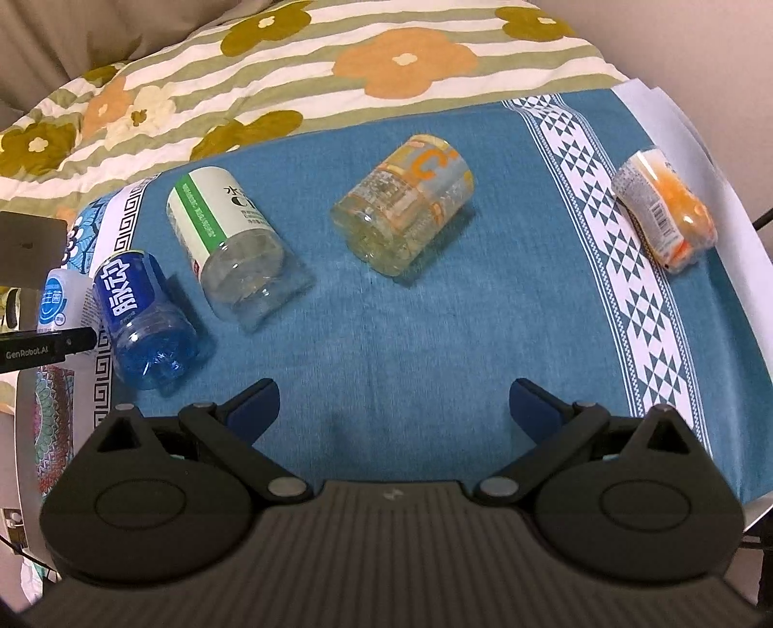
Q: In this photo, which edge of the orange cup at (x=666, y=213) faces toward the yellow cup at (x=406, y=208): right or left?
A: left
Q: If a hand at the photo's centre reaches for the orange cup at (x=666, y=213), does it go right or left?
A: right
